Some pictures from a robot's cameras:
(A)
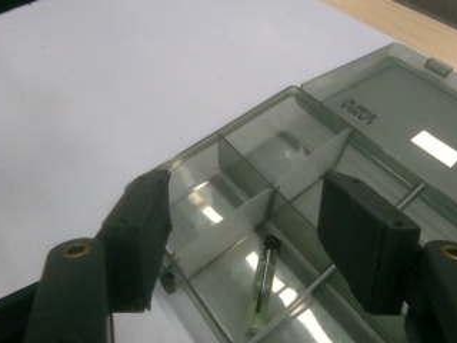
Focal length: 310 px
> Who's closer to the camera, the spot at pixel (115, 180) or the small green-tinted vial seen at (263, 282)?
The small green-tinted vial seen at (263, 282).
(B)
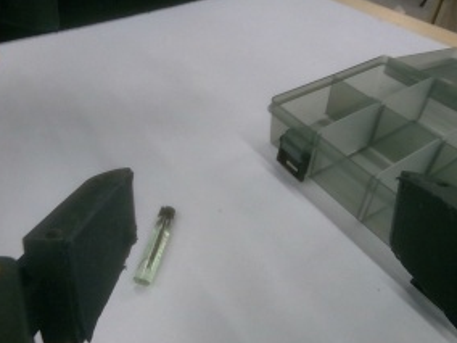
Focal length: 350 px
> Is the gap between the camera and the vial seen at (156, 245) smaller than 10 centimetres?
no
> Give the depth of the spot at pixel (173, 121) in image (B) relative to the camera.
30.1 centimetres or so.
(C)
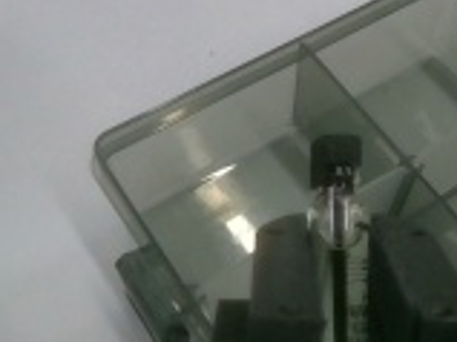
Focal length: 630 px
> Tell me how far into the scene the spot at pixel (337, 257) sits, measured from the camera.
8.8 centimetres.
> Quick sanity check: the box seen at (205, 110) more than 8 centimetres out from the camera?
yes
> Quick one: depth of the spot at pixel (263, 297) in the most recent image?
I'd say 7.5 centimetres.
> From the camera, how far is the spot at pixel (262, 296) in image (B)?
Depth: 18.9 centimetres.
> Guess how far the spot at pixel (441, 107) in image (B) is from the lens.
27.7 centimetres from the camera.
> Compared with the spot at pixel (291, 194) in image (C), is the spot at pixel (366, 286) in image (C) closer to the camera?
yes
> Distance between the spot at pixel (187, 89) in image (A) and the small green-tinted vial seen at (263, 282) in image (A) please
That's roughly 16.7 centimetres.
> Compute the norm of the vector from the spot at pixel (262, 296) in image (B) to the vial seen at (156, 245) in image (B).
It comes to 6.8 centimetres.
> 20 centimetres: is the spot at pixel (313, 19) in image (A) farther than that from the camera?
yes
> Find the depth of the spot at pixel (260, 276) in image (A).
Around 17.8 centimetres.
